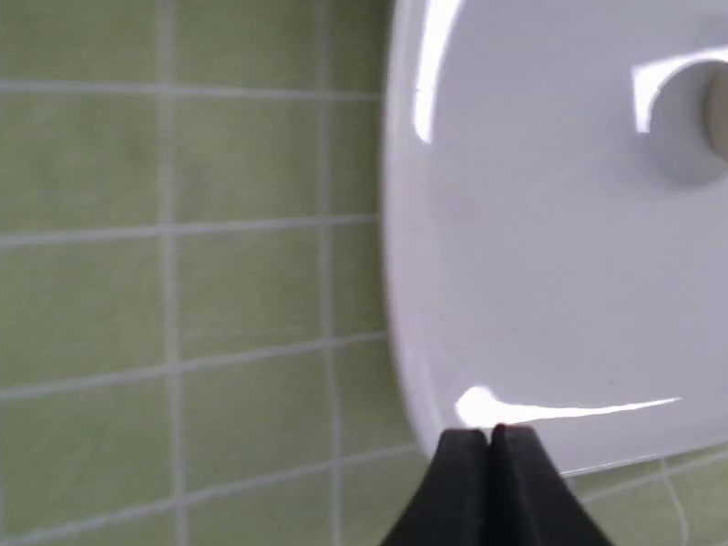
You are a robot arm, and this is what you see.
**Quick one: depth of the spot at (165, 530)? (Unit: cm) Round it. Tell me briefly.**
Maybe 25 cm.

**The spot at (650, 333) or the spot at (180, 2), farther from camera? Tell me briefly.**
The spot at (650, 333) sits farther back.

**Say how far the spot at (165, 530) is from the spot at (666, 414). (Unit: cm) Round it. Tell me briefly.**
Straight line: 19 cm.

